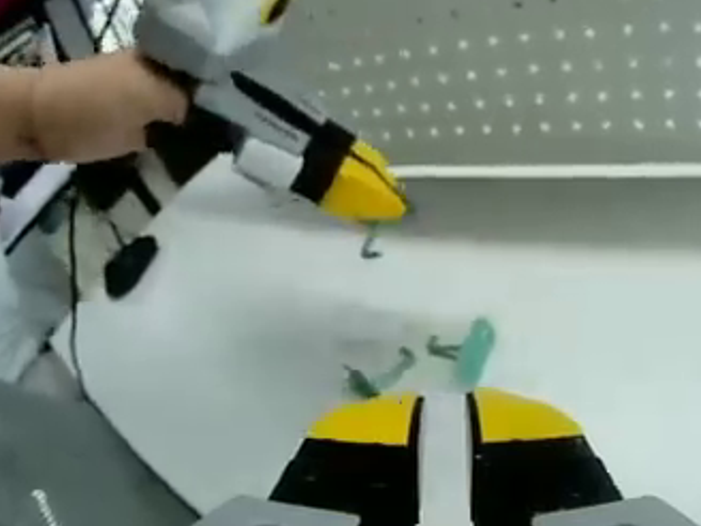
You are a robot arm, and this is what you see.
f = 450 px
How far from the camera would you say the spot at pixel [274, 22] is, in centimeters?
21.7
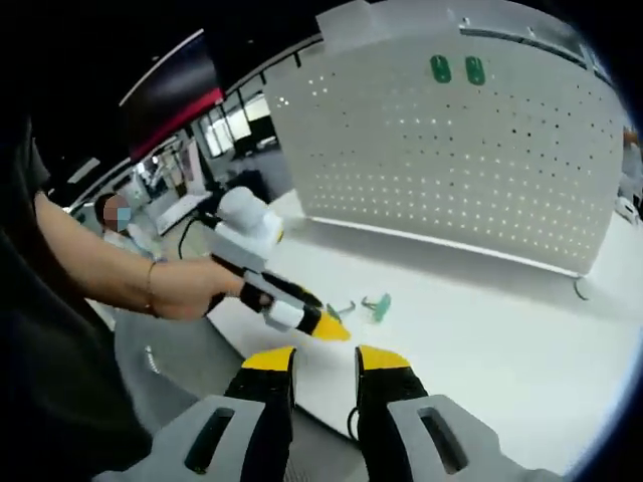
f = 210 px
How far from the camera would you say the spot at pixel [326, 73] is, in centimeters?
28.1
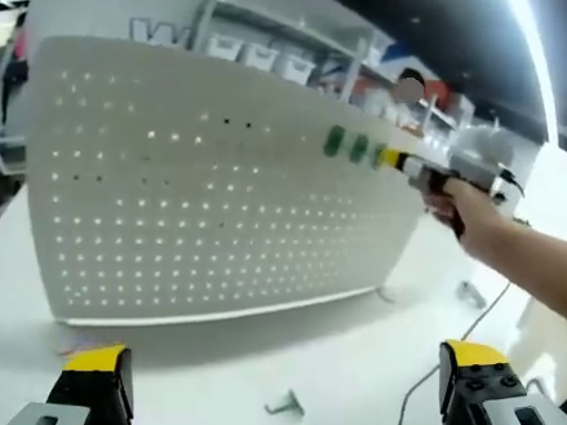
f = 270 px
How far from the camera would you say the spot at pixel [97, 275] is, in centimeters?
28.4
